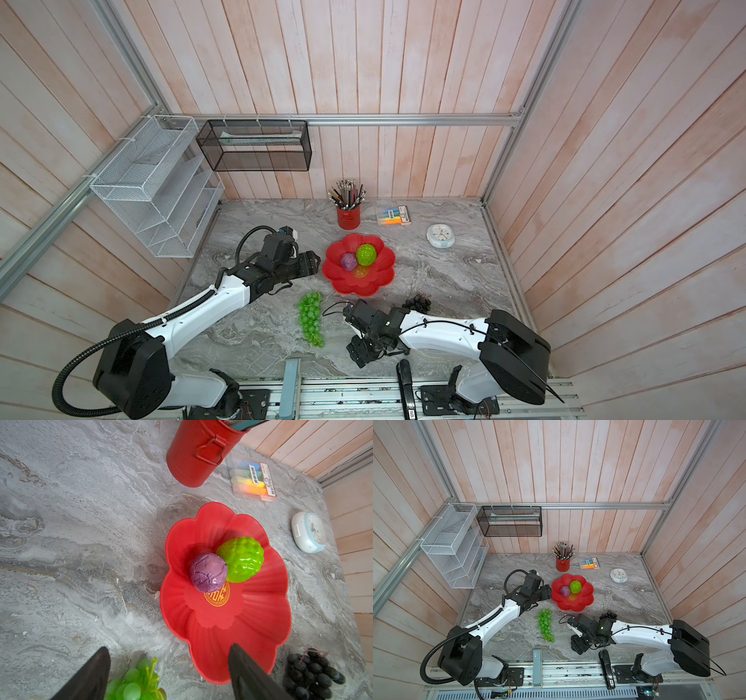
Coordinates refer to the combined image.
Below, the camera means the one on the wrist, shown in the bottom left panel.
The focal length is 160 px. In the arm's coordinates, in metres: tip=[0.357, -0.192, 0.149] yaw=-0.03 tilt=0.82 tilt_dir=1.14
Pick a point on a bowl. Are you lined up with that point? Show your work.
Bowl: pixel (262, 604)
Where the gripper would land if lowered vertically: (129, 631)
Error right in the image ≈ 0.239 m
Error up in the image ≈ 0.034 m
Image right, in the arm's axes = (cos(yaw), sin(yaw)) = (cos(-0.03), sin(-0.03)) = (1.000, -0.030)
Image up, in the arm's axes = (-sin(yaw), cos(yaw)) = (0.030, 1.000)
Move = error right × image right + error up × image up = 0.239 × (1.000, -0.030) + 0.034 × (0.030, 1.000) = (0.240, 0.027) m
New position = tip + move = (0.357, -0.192) + (0.240, 0.027) = (0.597, -0.165) m
Distance to move = √(0.240² + 0.027²) = 0.242 m
Lined up (within 0.02 m)? 0.242 ≥ 0.02, so no
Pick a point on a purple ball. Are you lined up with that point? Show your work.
Purple ball: pixel (207, 573)
Where the gripper would land if lowered vertically: (129, 631)
Error right in the image ≈ 0.096 m
Error up in the image ≈ 0.073 m
Image right, in the arm's axes = (cos(yaw), sin(yaw)) = (cos(-0.03), sin(-0.03)) = (1.000, -0.030)
Image up, in the arm's axes = (-sin(yaw), cos(yaw)) = (0.030, 1.000)
Move = error right × image right + error up × image up = 0.096 × (1.000, -0.030) + 0.073 × (0.030, 1.000) = (0.098, 0.070) m
New position = tip + move = (0.357, -0.192) + (0.098, 0.070) = (0.455, -0.122) m
Distance to move = √(0.098² + 0.070²) = 0.120 m
Lined up (within 0.02 m)? 0.120 ≥ 0.02, so no
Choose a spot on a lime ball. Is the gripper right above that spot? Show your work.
Lime ball: pixel (241, 559)
Where the gripper would land if lowered vertically: (129, 631)
Error right in the image ≈ 0.151 m
Error up in the image ≈ 0.094 m
Image right, in the arm's axes = (cos(yaw), sin(yaw)) = (cos(-0.03), sin(-0.03)) = (1.000, -0.030)
Image up, in the arm's axes = (-sin(yaw), cos(yaw)) = (0.030, 1.000)
Move = error right × image right + error up × image up = 0.151 × (1.000, -0.030) + 0.094 × (0.030, 1.000) = (0.154, 0.089) m
New position = tip + move = (0.357, -0.192) + (0.154, 0.089) = (0.511, -0.103) m
Distance to move = √(0.154² + 0.089²) = 0.178 m
Lined up (within 0.02 m)? 0.178 ≥ 0.02, so no
